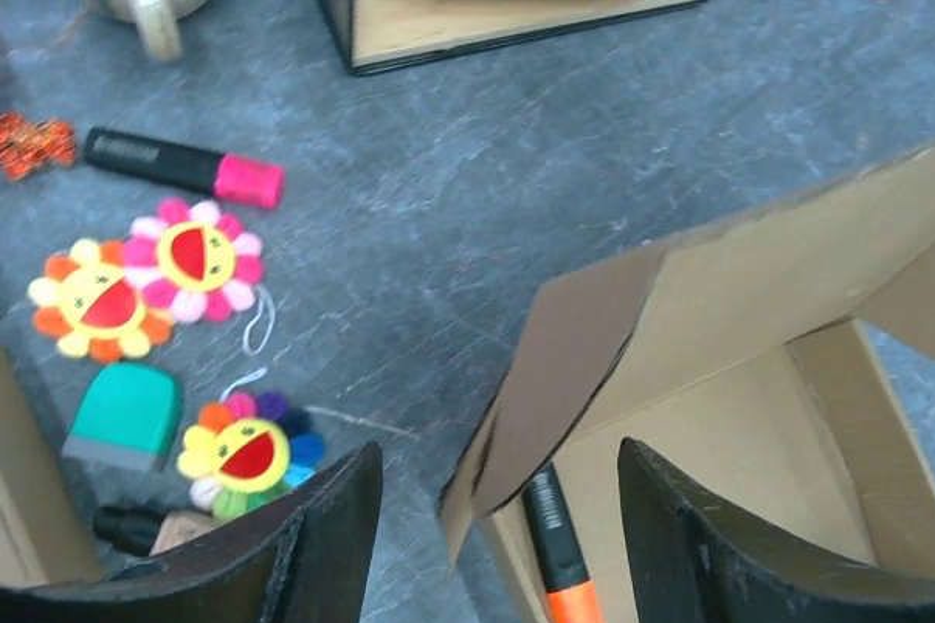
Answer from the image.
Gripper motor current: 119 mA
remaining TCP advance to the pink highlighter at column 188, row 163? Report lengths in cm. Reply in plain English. 23.1 cm.
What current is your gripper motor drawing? My gripper motor is drawing 119 mA.
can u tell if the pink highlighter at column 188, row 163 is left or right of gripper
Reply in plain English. Left, as far as I can tell.
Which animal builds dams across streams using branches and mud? The beaver
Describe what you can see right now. I see a dark grey surface with three smiling flower toys, a black marker with a pink cap, a green and grey object, and an open cardboard box holding a black and orange marker, with my dark gripper fingers at the bottom.
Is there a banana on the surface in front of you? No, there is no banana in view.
